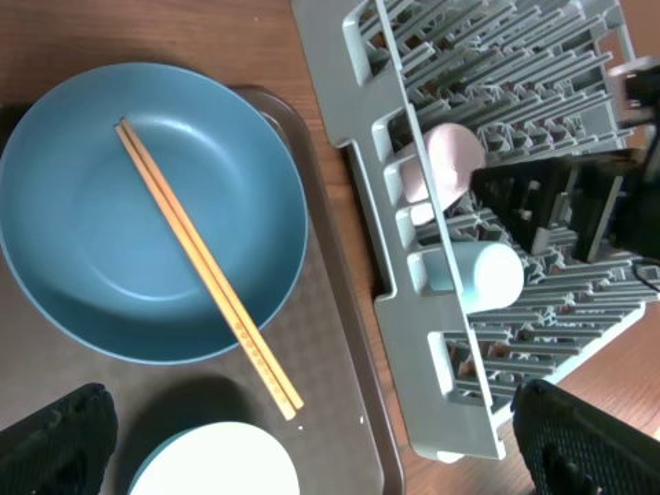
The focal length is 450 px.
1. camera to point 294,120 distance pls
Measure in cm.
41.4
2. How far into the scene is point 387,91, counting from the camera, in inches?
14.7
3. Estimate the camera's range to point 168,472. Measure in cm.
27.8
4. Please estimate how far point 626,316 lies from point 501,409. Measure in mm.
287
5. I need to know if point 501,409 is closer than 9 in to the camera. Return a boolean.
False
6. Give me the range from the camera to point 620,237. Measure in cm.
30.4
